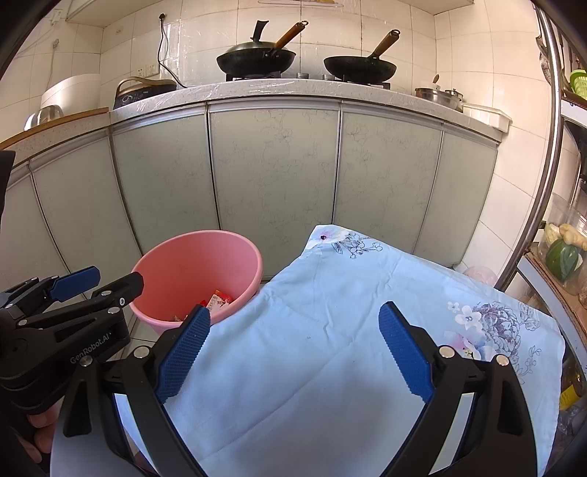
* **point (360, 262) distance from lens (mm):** 347
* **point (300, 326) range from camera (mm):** 255
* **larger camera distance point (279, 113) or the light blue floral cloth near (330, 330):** point (279, 113)
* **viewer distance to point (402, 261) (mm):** 338
